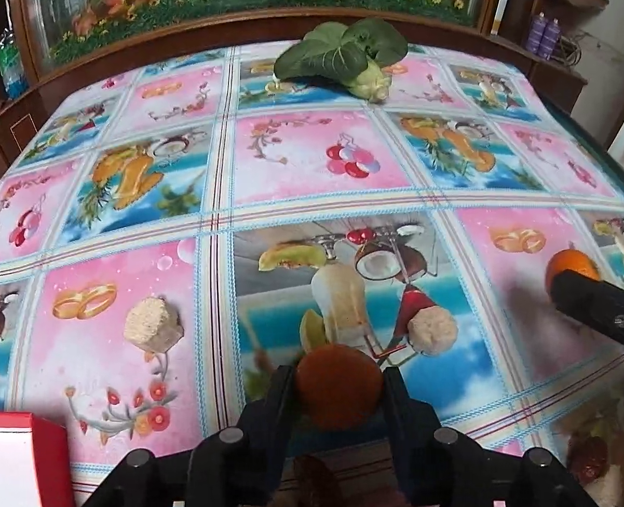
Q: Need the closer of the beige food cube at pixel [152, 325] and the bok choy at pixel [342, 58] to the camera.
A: beige food cube
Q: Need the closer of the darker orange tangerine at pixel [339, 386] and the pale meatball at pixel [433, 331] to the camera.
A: darker orange tangerine
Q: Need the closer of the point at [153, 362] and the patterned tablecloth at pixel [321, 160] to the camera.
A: point at [153, 362]
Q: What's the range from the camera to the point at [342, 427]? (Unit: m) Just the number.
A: 0.103
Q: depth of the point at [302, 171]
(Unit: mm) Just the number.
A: 225
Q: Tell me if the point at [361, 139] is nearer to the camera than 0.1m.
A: No
